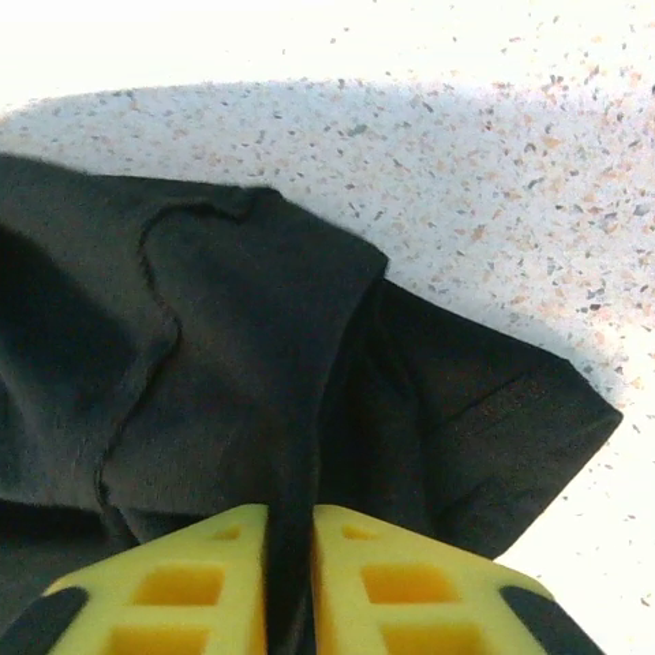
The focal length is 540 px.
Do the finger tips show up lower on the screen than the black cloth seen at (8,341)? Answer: yes
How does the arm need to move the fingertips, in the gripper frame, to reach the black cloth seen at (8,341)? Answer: left by 7.6 cm / up by 0.6 cm / forward by 6.1 cm
